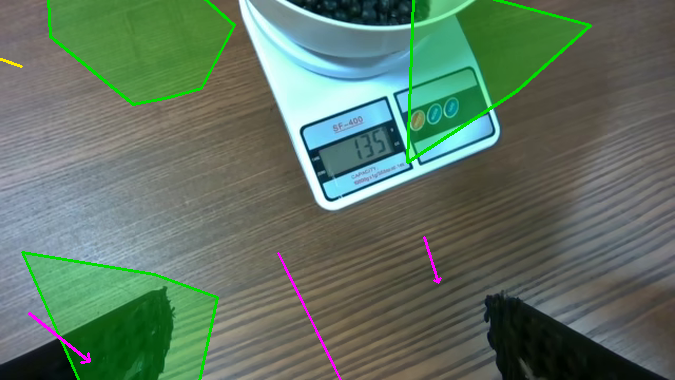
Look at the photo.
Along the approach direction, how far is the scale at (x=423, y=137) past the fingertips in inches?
6.7 in
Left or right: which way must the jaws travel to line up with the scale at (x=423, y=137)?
right
